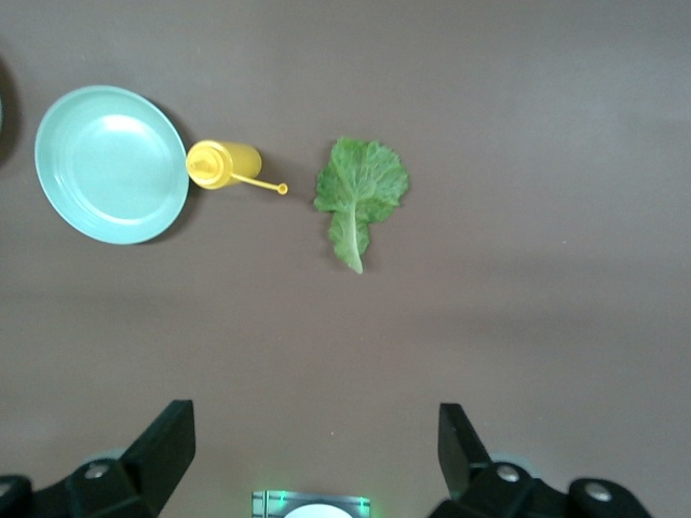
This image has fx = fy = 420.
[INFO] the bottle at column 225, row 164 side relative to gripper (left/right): Left.
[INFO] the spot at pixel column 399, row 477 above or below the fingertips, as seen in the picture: Below.
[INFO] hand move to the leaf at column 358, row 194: 2.8 cm right; 10.1 cm up; 39.3 cm forward.
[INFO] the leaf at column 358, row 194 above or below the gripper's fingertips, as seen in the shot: Above.
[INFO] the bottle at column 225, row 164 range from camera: 41.2 cm.
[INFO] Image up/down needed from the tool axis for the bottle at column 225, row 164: Up.
